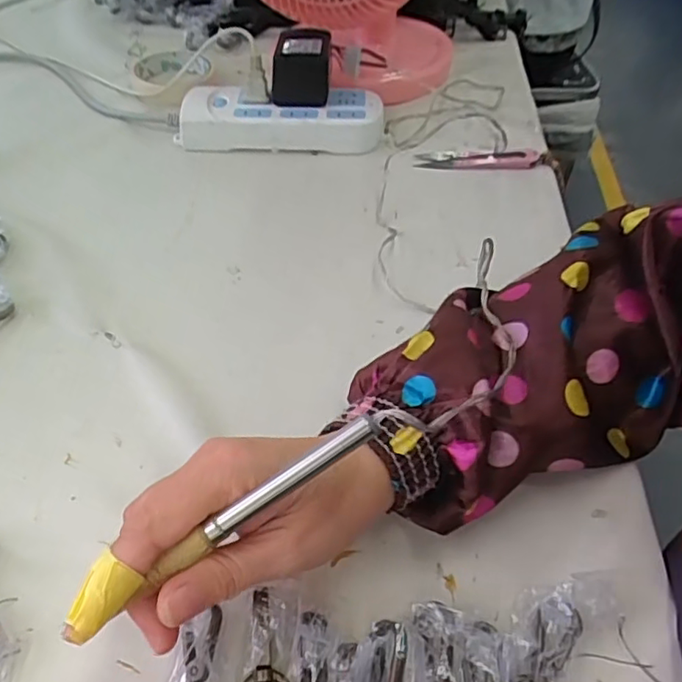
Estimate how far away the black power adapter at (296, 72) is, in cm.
52.6
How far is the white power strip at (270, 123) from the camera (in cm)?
53.8
